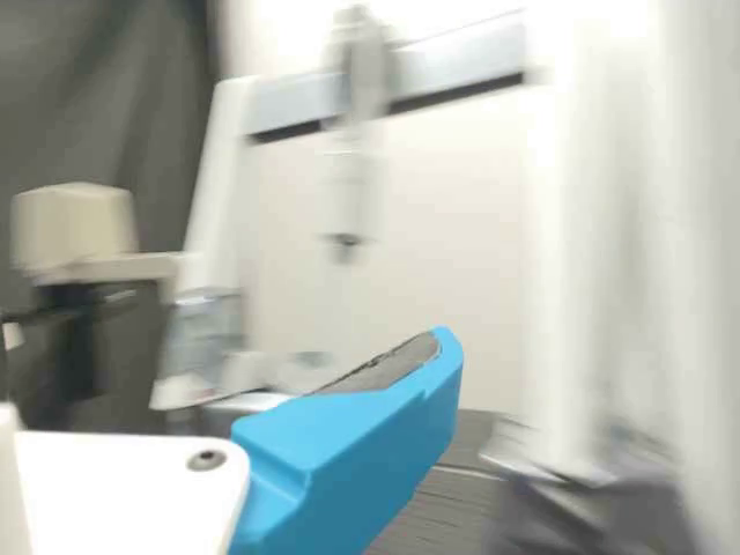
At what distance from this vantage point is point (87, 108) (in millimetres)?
877

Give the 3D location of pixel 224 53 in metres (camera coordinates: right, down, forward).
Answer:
(-0.277, -0.426, 1.001)

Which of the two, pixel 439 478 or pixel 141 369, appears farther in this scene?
pixel 141 369

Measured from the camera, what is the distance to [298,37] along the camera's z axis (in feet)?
2.98

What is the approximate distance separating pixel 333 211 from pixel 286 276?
24.25 inches

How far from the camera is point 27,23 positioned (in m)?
0.80

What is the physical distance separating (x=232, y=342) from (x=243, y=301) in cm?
3.9

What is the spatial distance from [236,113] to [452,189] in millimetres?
396

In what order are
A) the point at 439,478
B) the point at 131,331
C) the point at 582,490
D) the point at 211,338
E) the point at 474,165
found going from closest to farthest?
the point at 582,490
the point at 211,338
the point at 439,478
the point at 474,165
the point at 131,331

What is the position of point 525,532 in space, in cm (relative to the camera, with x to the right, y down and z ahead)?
(7.6, 12.5, 25.7)

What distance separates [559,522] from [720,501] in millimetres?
77

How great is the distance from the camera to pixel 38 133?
2.688 feet

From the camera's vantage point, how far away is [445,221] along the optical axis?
0.75 metres

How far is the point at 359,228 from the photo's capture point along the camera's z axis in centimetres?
32.1

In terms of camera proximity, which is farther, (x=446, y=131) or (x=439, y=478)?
(x=446, y=131)

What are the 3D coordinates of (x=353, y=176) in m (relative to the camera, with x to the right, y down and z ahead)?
(-0.010, -0.062, 0.320)

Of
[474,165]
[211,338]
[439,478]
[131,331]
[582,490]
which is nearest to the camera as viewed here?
[582,490]

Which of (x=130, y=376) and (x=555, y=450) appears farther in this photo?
(x=130, y=376)

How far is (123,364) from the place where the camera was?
0.94 m

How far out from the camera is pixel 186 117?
3.488 feet

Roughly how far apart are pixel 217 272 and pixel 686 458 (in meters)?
0.32

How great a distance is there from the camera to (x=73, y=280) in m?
0.46

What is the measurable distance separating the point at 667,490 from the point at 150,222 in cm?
96.9
